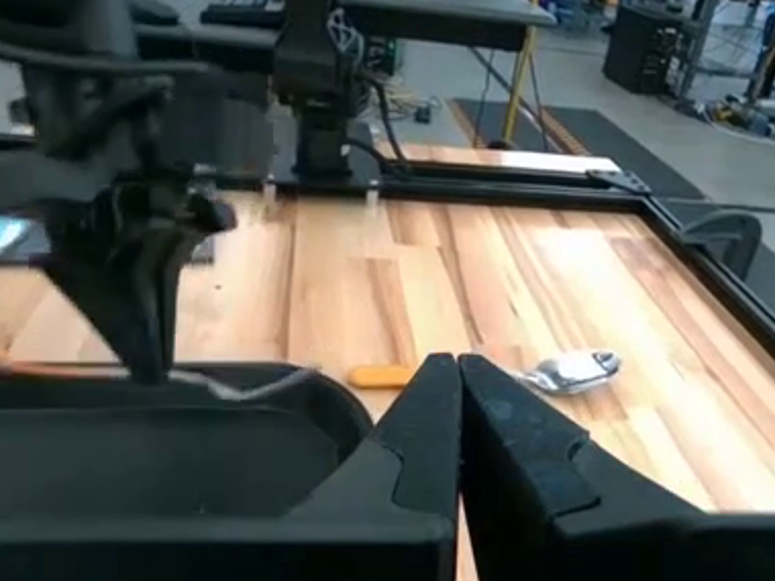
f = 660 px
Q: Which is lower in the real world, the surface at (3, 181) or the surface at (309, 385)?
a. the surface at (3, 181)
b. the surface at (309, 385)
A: b. the surface at (309, 385)
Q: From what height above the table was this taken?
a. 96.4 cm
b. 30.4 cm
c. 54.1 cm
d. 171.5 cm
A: b. 30.4 cm
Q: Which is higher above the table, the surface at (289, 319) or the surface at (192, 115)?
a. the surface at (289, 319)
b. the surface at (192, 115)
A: b. the surface at (192, 115)
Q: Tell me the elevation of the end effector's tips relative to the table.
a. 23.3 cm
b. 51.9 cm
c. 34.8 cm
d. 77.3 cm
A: a. 23.3 cm
